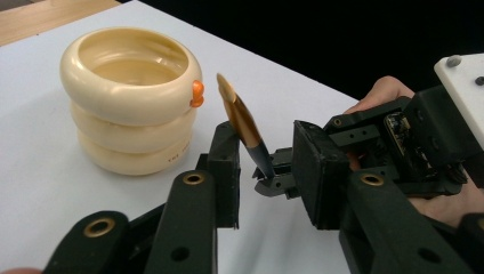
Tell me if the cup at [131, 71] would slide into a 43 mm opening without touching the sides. No
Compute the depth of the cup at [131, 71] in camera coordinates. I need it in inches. Looks like 8.8 in.
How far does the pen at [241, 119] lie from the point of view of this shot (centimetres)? Roughly 8.8 cm from the viewpoint.
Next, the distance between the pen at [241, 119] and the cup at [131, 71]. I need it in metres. Close to 0.175 m.
